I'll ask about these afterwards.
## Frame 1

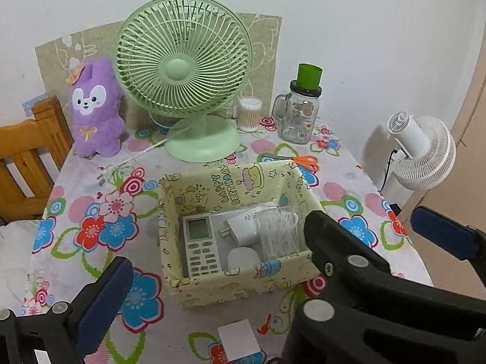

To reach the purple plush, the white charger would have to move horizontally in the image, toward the left.
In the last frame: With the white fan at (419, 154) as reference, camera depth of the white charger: closer.
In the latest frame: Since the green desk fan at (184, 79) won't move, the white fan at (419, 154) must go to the left in the image to meet it.
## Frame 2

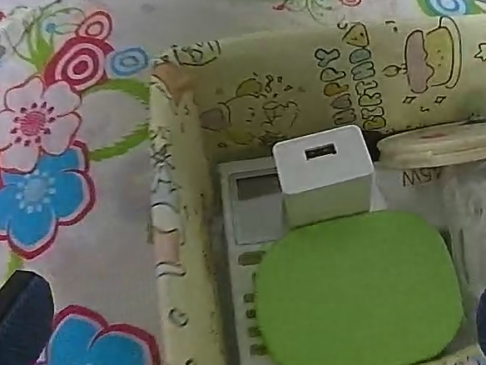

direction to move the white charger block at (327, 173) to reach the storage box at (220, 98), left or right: left
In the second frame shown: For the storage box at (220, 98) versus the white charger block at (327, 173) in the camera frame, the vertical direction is up.
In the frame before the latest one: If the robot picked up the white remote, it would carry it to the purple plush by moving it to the left in the frame.
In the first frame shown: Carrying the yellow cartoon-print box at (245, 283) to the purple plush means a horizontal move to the left in the frame.
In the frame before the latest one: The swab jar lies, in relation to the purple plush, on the right side of it in the image.
